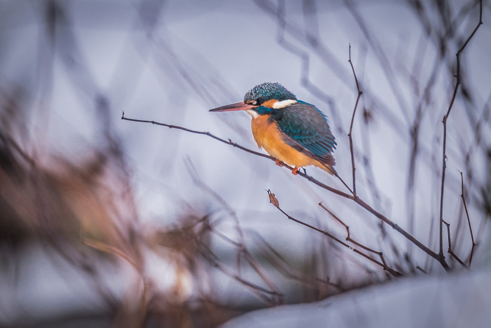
Using depth, how far is the kingfisher at column 288, row 127 from pixel column 307, row 133? Answer in a sentence.
=> The distance is about 2.1 cm.
What depth would a depth sensor at the camera report for the kingfisher? Tell me briefly.
=> 34.5 cm from the camera.
Find the depth of pixel column 270, row 109. Tell me briefly.
=> Approximately 36.3 cm.
I'd like the distance from the camera to pixel column 272, row 106. Answer in a sentence.
=> It's 36.0 cm away.
Tell me the distance between the camera and pixel column 307, row 133. Tell me briefly.
=> Depth: 33.2 cm.
Give me the range from the camera to pixel column 307, row 137. Answer in a sentence.
=> The depth is 33.0 cm.
